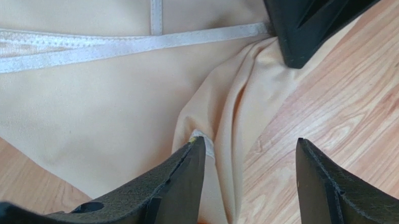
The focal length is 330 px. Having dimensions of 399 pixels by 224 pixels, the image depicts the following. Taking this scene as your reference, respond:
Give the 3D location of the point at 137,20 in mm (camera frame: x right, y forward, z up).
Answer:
(-40, 226, 60)

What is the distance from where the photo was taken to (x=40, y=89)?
0.723 ft

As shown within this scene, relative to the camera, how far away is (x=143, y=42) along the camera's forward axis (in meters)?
0.23

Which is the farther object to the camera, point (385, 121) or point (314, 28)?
point (385, 121)

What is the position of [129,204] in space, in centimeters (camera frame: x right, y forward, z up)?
(-1.6, 8.0, -2.1)

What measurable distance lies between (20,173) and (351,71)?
231 mm

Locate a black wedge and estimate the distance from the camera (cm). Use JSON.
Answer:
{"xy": [304, 20], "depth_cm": 17.6}

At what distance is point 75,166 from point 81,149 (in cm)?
1.1

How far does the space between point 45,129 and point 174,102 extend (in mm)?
80

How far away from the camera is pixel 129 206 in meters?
0.08

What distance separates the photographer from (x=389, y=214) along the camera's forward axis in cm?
6.5

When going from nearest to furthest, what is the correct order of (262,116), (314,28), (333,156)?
(314,28) → (262,116) → (333,156)

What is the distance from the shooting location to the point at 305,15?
0.17 meters

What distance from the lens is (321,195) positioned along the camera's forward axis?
0.09 m

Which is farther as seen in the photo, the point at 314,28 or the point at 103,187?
the point at 103,187

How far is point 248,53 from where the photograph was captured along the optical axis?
21.7cm

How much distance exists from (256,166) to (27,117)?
148 mm

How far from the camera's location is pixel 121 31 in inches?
8.85
